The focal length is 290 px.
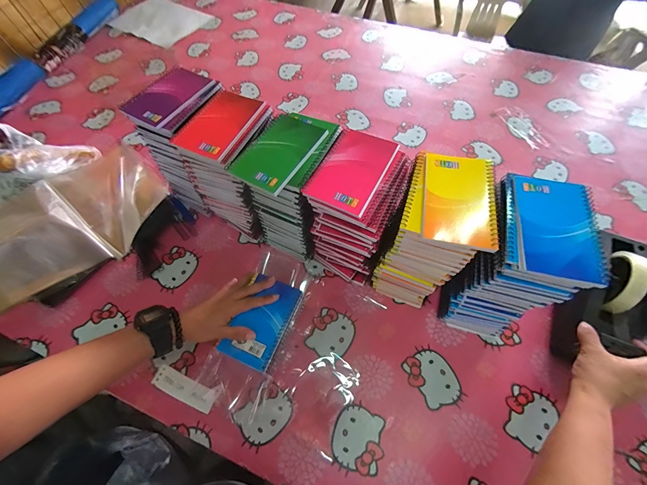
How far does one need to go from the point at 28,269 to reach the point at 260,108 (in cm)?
47.8

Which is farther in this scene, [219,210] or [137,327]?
[219,210]

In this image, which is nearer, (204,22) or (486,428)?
(486,428)

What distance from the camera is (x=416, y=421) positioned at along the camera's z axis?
43.0 centimetres

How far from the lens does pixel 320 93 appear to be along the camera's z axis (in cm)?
79.4

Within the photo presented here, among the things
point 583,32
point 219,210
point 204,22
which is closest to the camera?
point 219,210

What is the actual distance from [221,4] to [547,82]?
1.077 m

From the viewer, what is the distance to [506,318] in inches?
16.92

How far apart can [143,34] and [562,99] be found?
1.257 meters

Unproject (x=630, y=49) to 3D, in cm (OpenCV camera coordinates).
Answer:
(182.4, -114.5, 172.5)

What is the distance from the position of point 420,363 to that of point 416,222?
257 millimetres

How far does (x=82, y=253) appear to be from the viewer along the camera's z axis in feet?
1.708

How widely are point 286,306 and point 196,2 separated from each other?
3.954ft

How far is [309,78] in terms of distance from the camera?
2.712 ft

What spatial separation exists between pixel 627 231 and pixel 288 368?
2.334ft

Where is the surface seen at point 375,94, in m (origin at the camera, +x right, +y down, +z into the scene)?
(0.143, -0.405, 0.792)

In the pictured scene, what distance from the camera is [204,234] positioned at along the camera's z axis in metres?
0.592

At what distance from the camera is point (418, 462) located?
16.06 inches

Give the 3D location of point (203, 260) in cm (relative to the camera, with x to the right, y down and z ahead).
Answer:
(-23.4, 3.4, 56.3)

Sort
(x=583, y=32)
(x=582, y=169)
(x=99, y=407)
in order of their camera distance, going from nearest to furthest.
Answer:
(x=582, y=169)
(x=99, y=407)
(x=583, y=32)

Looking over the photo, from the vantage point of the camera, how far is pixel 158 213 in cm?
55.1

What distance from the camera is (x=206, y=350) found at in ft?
1.575

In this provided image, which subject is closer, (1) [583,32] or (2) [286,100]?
(2) [286,100]
